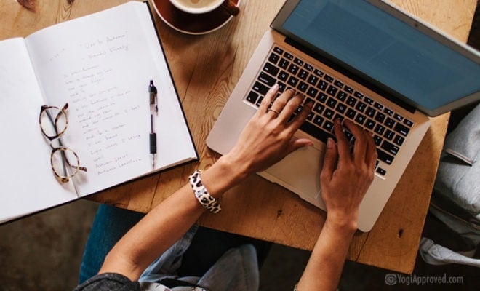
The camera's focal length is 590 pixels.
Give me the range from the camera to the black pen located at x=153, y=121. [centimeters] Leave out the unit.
97.0
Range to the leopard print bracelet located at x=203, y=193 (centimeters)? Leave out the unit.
95.2
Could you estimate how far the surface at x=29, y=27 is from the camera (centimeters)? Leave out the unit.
99.6
